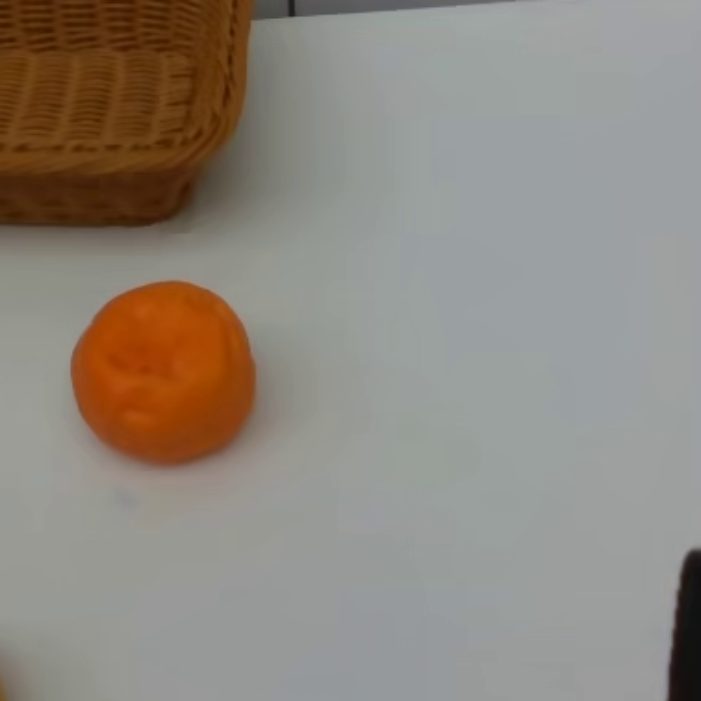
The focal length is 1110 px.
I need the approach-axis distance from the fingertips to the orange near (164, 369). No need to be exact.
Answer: In the pointing direction, the distance still to close between the jaws and the orange near (164, 369) is 284 mm.
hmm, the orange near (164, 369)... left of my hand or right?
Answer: To reach the orange near (164, 369), the hand has to go left.
